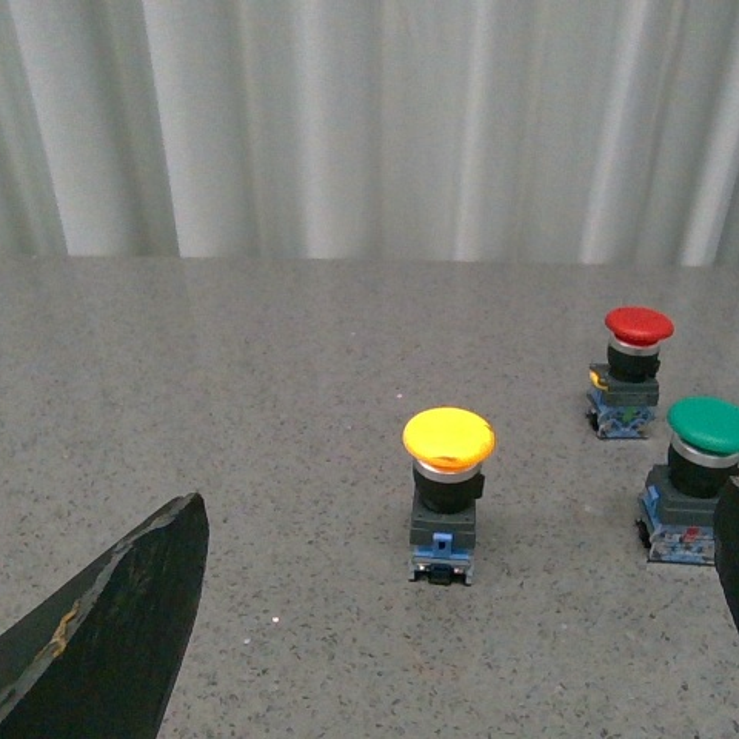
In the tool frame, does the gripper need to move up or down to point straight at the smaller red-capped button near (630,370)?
down
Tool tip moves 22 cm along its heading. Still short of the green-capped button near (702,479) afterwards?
no
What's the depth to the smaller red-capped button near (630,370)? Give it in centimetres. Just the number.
36.3
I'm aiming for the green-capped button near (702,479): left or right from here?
right
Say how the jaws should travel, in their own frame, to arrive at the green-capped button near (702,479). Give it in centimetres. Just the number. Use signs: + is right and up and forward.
12.7, -10.3, 13.2
